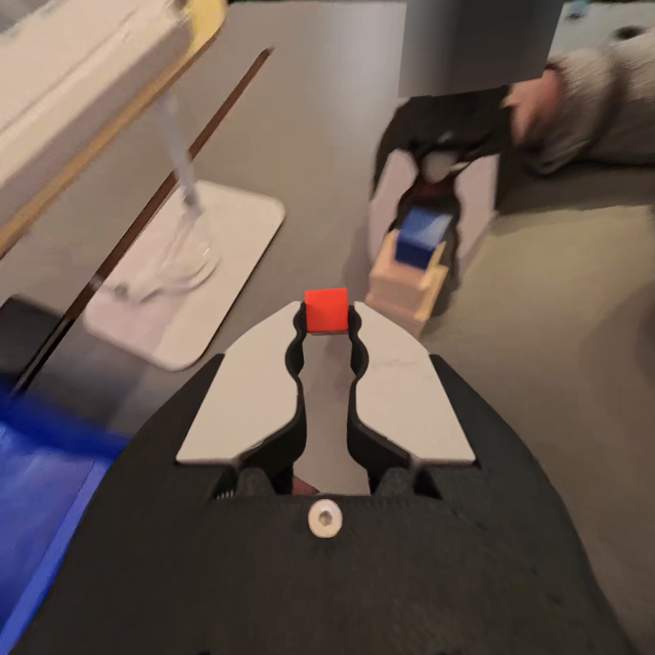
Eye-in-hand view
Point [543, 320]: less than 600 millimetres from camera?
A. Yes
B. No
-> A
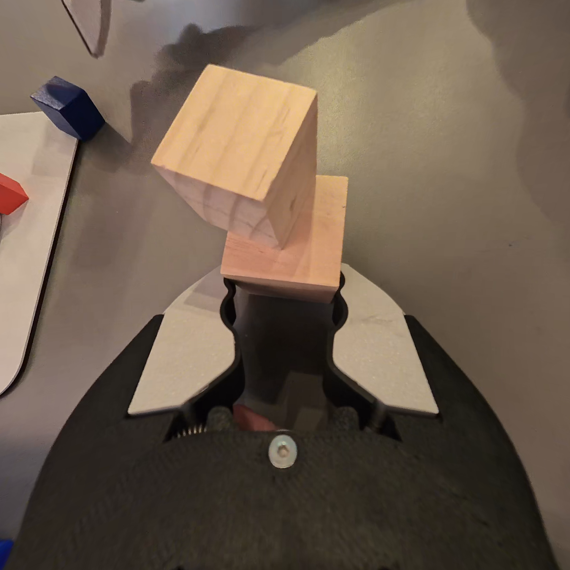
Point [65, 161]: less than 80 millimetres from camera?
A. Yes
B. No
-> B
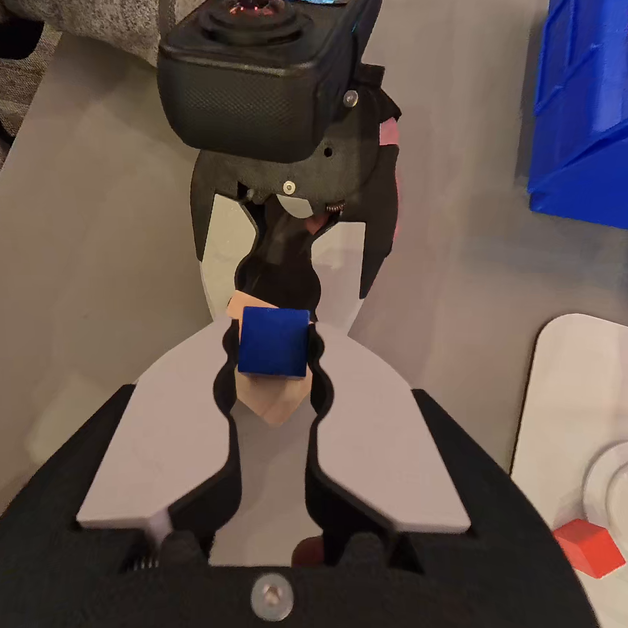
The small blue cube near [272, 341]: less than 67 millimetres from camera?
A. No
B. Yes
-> A
